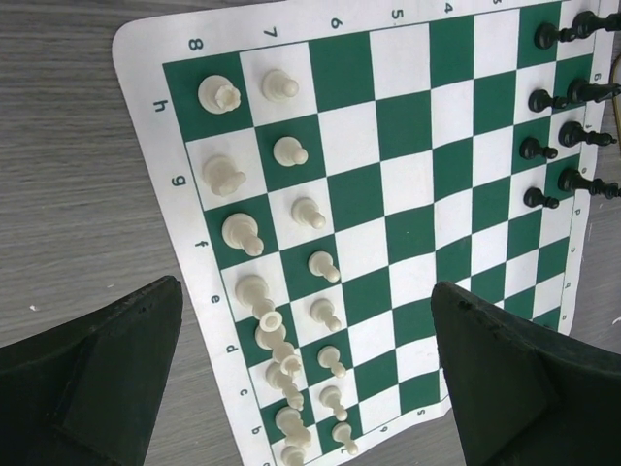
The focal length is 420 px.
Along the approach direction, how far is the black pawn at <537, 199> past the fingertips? 0.140 m.
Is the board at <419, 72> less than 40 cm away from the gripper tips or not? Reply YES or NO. YES.
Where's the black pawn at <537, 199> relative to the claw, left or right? Right.
